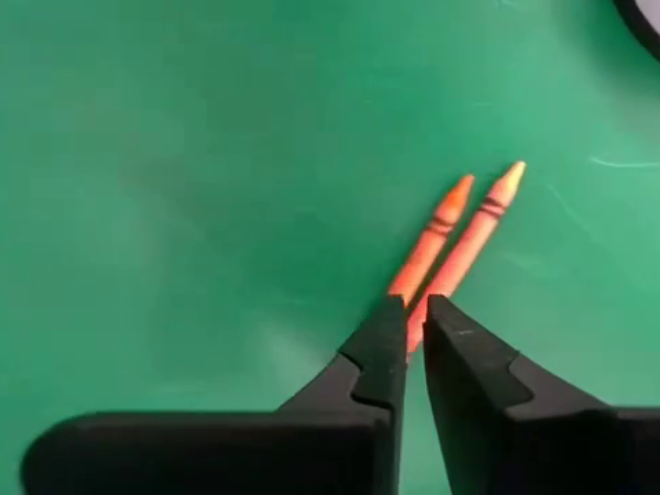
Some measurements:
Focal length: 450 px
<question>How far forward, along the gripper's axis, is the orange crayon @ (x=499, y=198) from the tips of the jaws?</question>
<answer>Approximately 0.068 m.</answer>
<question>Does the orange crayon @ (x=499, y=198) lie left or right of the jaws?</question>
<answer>Right.</answer>
